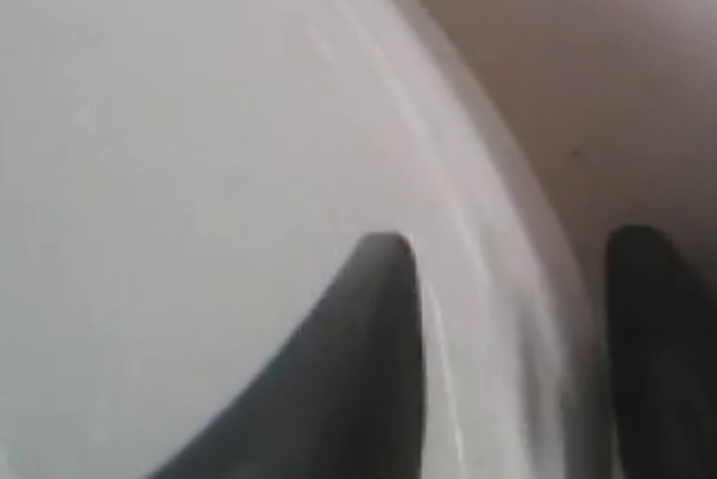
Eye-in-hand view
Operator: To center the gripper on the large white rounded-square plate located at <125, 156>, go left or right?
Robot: Left
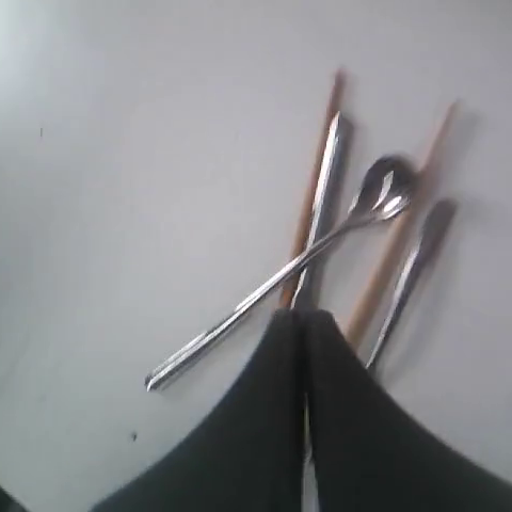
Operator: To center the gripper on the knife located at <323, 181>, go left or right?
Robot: Right
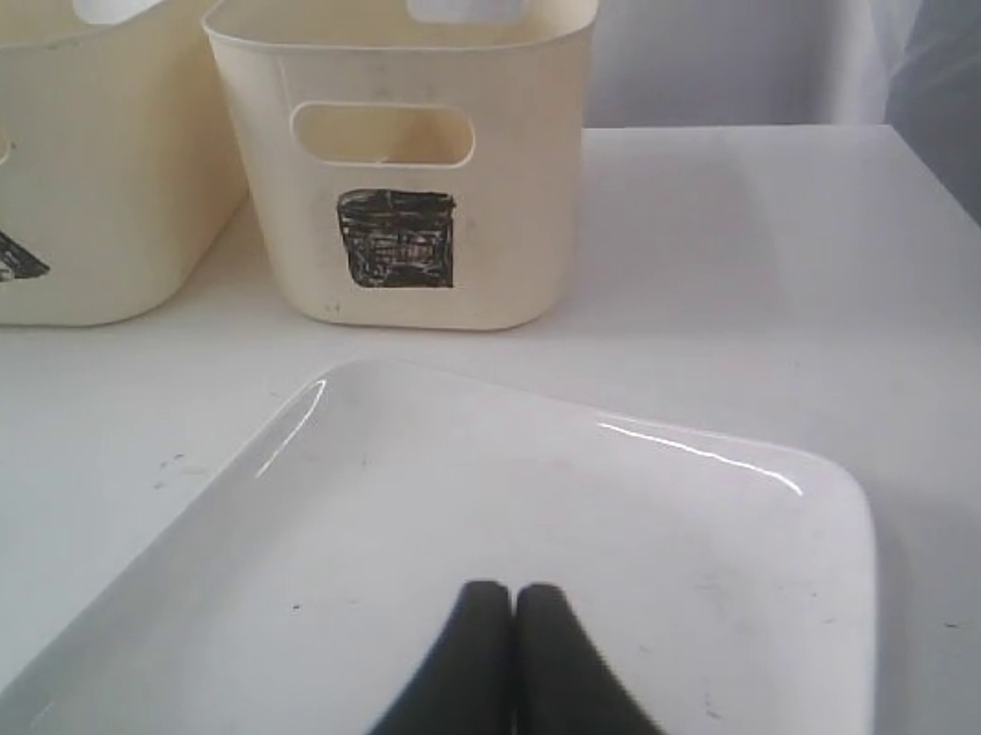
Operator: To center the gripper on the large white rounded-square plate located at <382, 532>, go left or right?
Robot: Left
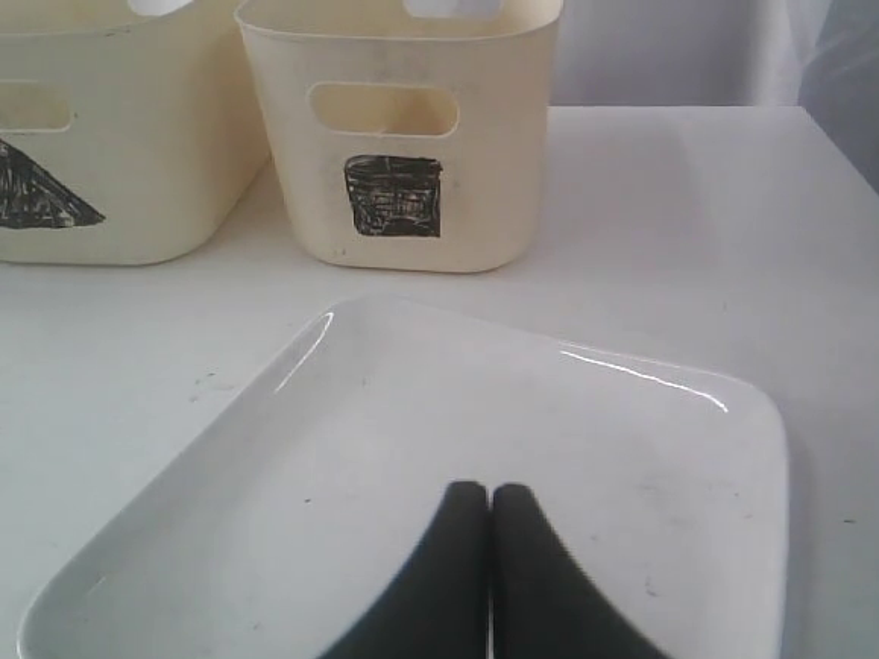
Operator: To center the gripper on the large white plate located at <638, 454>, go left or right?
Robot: Right
